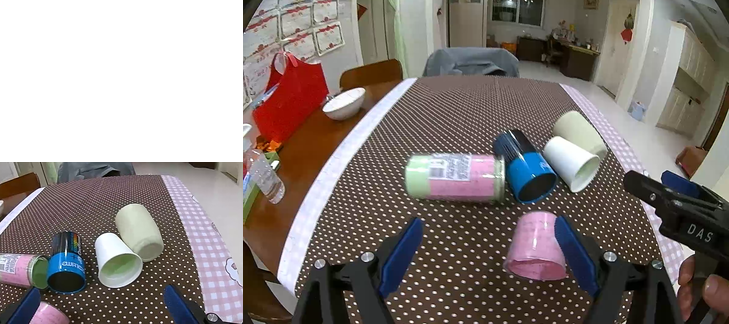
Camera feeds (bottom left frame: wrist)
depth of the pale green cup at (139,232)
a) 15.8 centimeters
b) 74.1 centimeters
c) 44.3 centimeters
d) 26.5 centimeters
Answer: d
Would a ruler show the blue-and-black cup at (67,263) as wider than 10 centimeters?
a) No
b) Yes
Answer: a
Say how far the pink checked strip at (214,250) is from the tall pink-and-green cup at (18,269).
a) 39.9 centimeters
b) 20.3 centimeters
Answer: a
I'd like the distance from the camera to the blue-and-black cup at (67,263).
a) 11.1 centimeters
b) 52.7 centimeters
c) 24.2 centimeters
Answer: c
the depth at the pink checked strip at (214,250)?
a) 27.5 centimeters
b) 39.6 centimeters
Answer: a
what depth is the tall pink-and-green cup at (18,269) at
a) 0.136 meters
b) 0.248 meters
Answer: b
